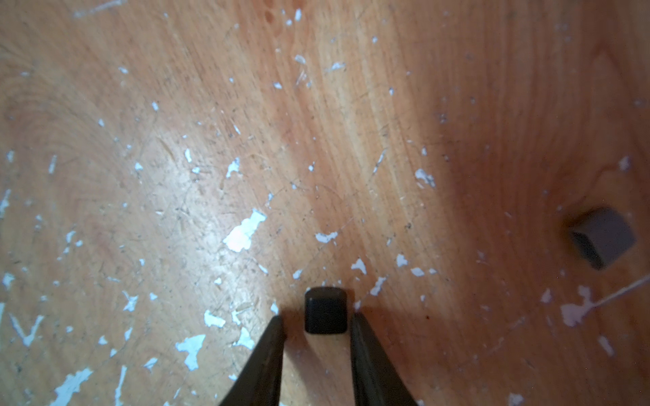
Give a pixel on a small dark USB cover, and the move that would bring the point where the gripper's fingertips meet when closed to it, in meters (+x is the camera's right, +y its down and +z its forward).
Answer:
(325, 310), offset (0.002, -0.008, -0.002)

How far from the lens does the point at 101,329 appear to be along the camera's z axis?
10.1cm

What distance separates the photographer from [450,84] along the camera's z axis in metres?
0.09

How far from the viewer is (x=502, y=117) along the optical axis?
0.283 ft

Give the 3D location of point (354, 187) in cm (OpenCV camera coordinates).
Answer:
(1.4, -0.4, 9.1)

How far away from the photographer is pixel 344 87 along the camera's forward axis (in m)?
0.09

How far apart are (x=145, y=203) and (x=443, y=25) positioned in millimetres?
132

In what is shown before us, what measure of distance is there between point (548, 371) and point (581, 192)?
0.07 metres

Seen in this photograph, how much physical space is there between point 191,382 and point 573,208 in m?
0.18

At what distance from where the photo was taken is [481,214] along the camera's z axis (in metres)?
0.09

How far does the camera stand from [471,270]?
0.309 ft

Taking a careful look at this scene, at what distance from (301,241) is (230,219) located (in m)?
0.03

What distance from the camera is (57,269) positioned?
9.8 cm

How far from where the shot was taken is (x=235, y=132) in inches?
3.51

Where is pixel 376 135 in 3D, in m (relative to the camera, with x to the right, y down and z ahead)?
(0.023, -0.023, 0.088)
